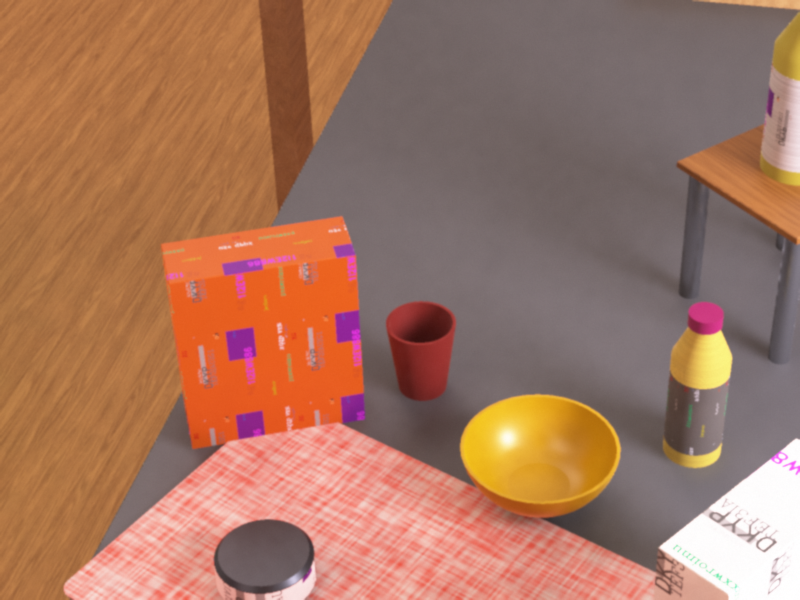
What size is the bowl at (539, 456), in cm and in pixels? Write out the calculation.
Physical size ≈ 13.9 cm
Edges: (461, 456), (619, 456)
Apparent size = 619 − 461 = 158 px
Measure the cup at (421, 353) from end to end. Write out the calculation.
Physical size ≈ 9.5 cm
Edges: (421, 301), (421, 400)
Apparent size = 400 − 301 = 99 px
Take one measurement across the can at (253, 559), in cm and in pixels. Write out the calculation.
Physical size ≈ 8.4 cm
Edges: (214, 559), (314, 559)
Apparent size = 314 − 214 = 100 px
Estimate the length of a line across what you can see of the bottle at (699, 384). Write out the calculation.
Physical size ≈ 5.1 cm
Edges: (669, 382), (728, 387)
Apparent size = √((728 − 669)² + (387 − 382)²) = 59 px
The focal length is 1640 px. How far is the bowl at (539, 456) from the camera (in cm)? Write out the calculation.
Depth = focal length × physical size ÷ apparent size = 1640 × 13.9 ÷ 158 = 144.3 cm
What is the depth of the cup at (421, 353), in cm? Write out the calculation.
Depth = focal length × physical size ÷ apparent size = 1640 × 9.5 ÷ 99 = 157.4 cm
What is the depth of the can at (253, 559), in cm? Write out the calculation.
Depth = focal length × physical size ÷ apparent size = 1640 × 8.4 ÷ 100 = 137.8 cm
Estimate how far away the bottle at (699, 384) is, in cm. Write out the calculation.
Depth = focal length × physical size ÷ apparent size = 1640 × 5.1 ÷ 59 = 141.8 cm
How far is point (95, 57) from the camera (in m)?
3.53
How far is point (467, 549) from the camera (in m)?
1.42
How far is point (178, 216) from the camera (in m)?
3.04
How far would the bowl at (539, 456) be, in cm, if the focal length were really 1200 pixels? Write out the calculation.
Depth = focal length × physical size ÷ apparent size = 1200 × 13.9 ÷ 158 = 105.6 cm
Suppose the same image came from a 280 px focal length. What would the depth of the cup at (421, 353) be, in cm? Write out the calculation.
Depth = focal length × physical size ÷ apparent size = 280 × 9.5 ÷ 99 = 26.9 cm
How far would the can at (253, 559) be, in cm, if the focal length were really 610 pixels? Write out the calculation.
Depth = focal length × physical size ÷ apparent size = 610 × 8.4 ÷ 100 = 51.2 cm
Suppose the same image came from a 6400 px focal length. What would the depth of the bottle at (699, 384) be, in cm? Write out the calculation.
Depth = focal length × physical size ÷ apparent size = 6400 × 5.1 ÷ 59 = 553.2 cm
